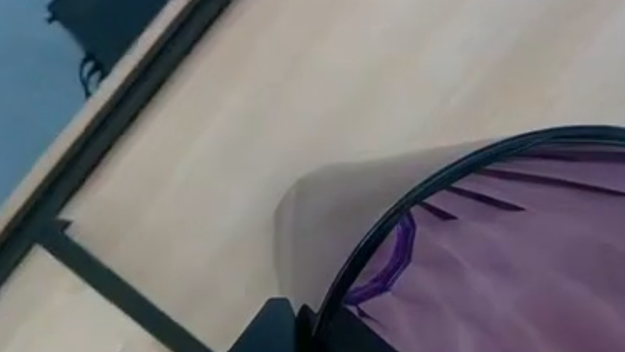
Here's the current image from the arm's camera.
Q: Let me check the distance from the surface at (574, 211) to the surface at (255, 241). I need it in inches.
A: Around 6.1 inches, point to point.
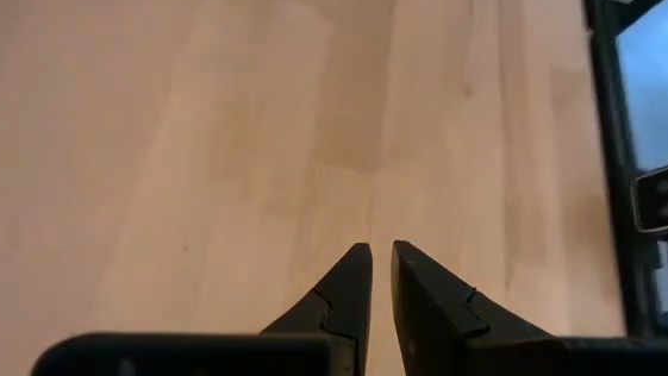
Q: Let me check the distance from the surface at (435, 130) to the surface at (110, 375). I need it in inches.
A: Around 10.7 inches, point to point.
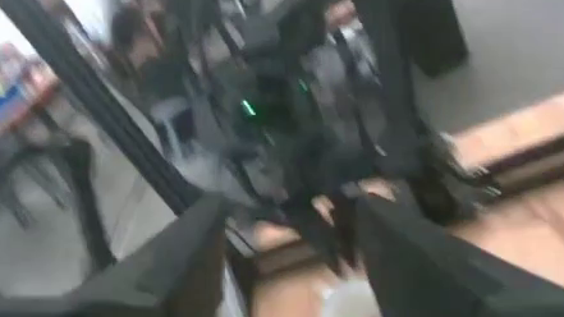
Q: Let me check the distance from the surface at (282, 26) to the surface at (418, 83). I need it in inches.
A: Around 91.7 inches, point to point.
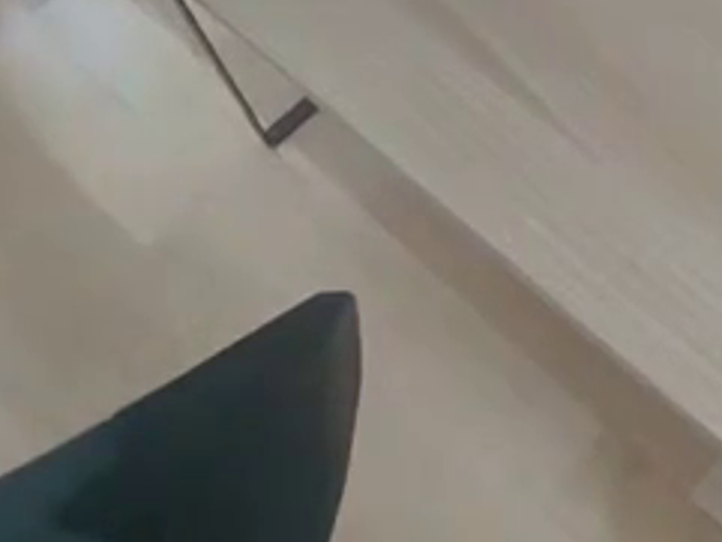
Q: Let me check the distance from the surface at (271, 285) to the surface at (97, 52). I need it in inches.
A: Around 7.9 inches, point to point.
